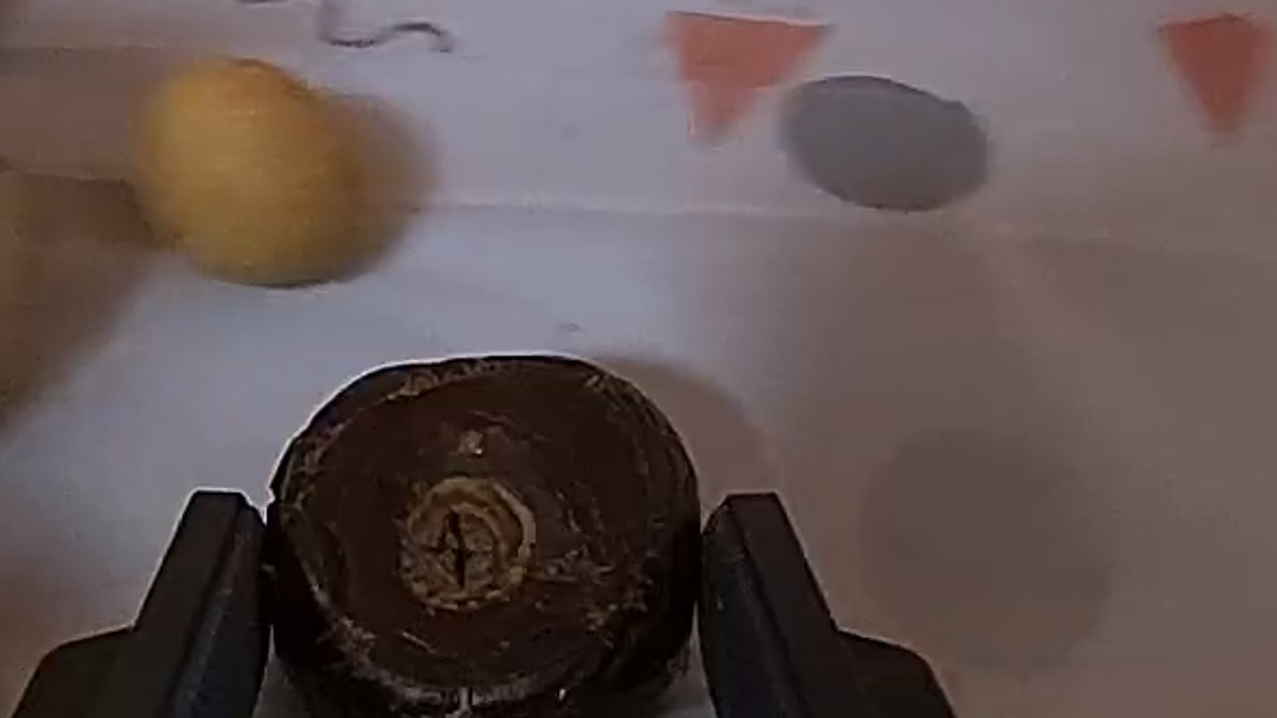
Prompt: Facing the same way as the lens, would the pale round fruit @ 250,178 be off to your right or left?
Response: left

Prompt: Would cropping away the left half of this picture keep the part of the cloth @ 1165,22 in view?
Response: yes

